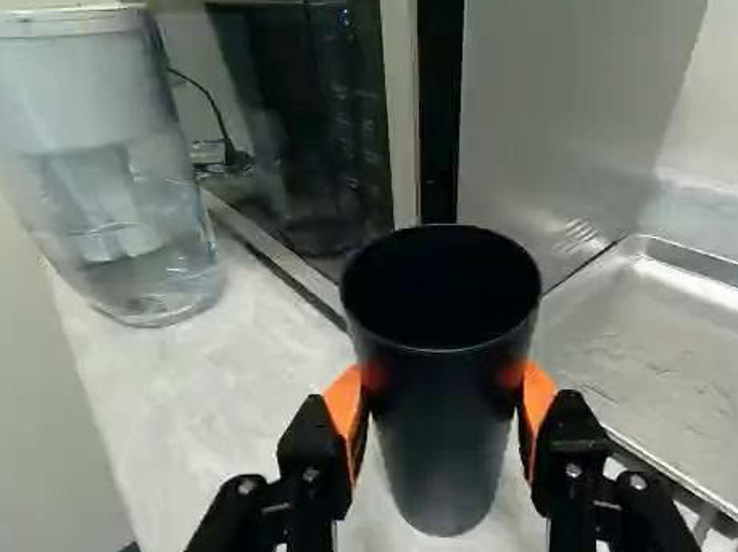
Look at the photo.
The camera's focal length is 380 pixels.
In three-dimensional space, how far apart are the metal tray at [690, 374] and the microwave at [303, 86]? about 378 mm
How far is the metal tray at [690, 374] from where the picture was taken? about 286 mm
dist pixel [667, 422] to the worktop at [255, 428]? about 321 mm
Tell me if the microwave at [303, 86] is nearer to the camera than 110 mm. no
